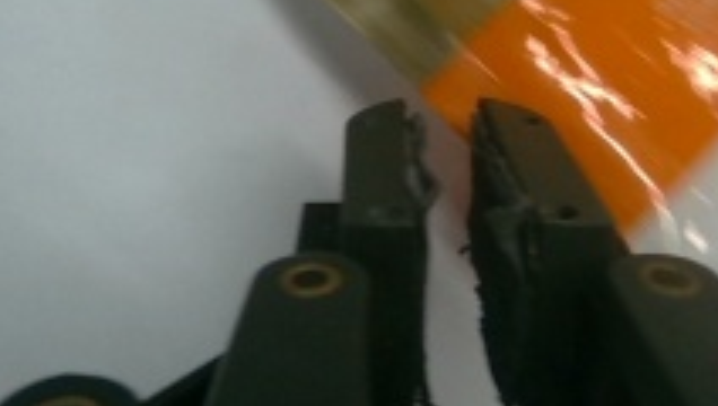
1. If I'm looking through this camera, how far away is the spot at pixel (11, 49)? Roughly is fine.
Approximately 14 cm.
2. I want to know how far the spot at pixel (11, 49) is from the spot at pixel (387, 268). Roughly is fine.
About 10 cm, straight-line.
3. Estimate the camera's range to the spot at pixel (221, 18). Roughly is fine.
About 14 cm from the camera.
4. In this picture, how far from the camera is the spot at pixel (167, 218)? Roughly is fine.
That's 14 cm.
